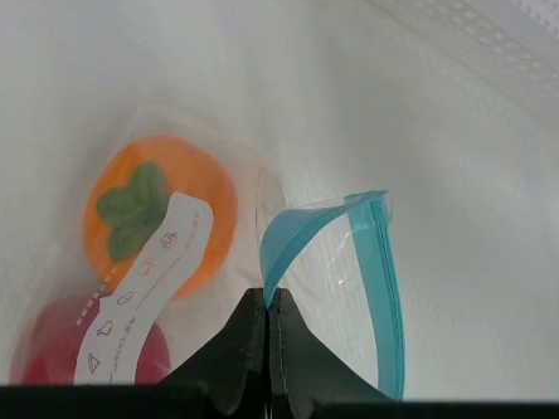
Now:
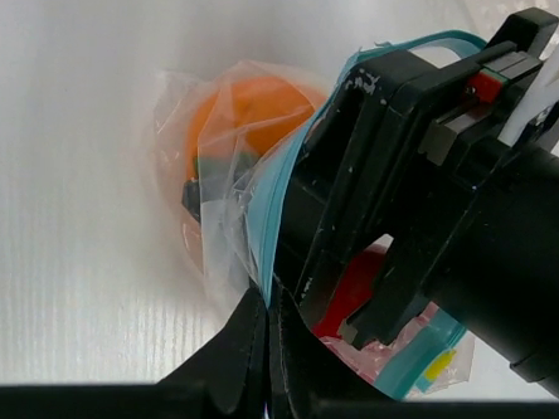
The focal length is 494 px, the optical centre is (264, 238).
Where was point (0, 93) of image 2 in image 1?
[16, 233]
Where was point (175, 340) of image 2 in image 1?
hidden
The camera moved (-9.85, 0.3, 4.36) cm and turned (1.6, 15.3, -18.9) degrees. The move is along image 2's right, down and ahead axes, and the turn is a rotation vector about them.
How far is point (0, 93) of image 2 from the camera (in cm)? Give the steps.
In image 1: (16, 233)
Lens distortion: small
Corrected for the turn = (16, 233) rotated by (-1.6, -15.3, 18.9) degrees = (-159, 127)
Disparity in x = -159 − 0 = -159 px
Pixels from centre = -159 − 264 = -423 px
Depth = (focal length × move right − pixels from centre × move ahead) ÷ disparity = (494 × (-9.85) − (-423) × 4.36) ÷ (-159) = (-4865.9 − (-1844.28)) ÷ (-159) = -3021.62 ÷ (-159) = 19.0 cm
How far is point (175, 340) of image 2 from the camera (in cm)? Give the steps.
In image 1: hidden, so can't triangulate
Estimated depth ≈ 23.5 cm
